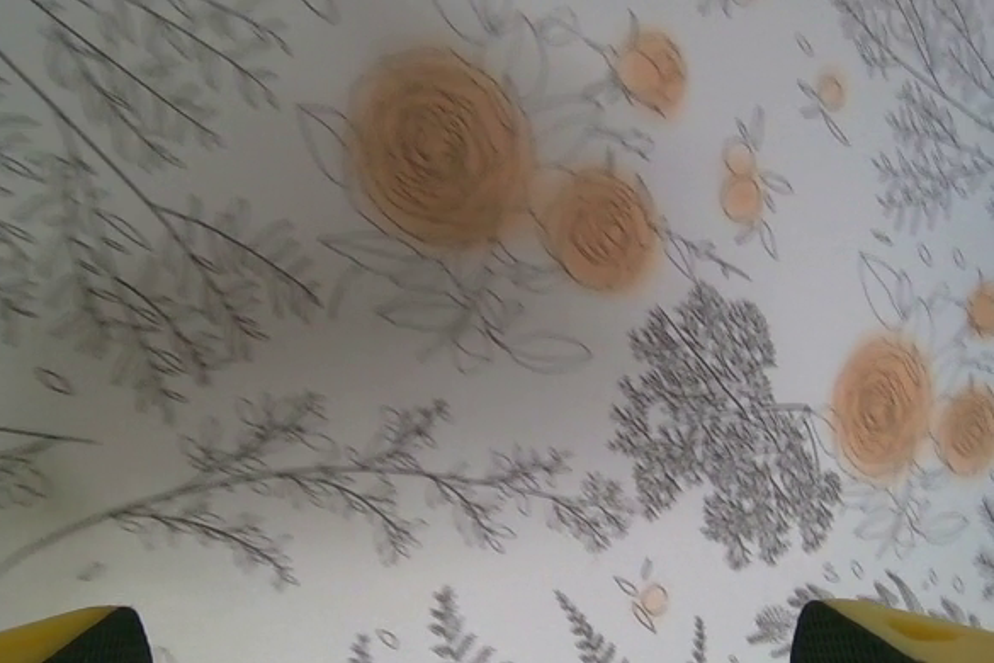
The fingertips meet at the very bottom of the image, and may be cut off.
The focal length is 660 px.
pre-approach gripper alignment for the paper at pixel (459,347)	0 centimeters left, 2 centimeters up.
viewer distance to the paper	14 centimeters.
